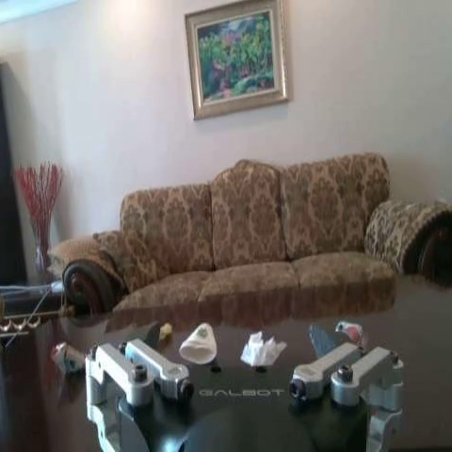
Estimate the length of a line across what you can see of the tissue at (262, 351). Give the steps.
True span ≈ 8.4 cm
Opposite edges: (246, 344), (276, 358)
Span in pixels = √((276 − 246)² + (358 − 344)²) = 33 px
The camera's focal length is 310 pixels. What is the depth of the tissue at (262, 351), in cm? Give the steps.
Depth = focal length × true span / span in pixels = 310 × 8.4 / 33 = 78.9 cm
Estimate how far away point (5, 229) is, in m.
2.725
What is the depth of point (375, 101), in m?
2.394
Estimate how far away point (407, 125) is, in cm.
236.6
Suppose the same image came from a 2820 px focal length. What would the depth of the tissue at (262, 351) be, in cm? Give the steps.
Depth = focal length × true span / span in pixels = 2820 × 8.4 / 33 = 717.8 cm
